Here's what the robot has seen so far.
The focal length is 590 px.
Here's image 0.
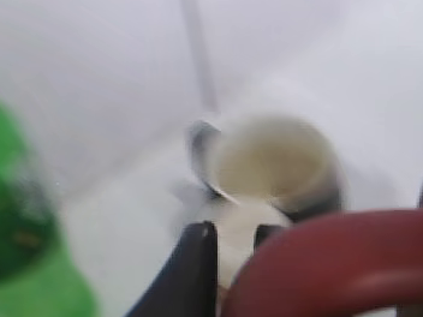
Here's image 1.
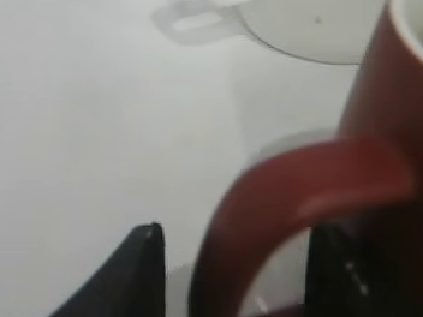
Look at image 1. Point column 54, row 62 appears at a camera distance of 24.0 cm.
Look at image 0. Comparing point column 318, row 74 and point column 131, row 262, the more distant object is point column 318, row 74.
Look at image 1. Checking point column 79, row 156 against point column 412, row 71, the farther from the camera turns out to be point column 79, row 156.
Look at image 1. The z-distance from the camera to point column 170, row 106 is 21.8 cm.
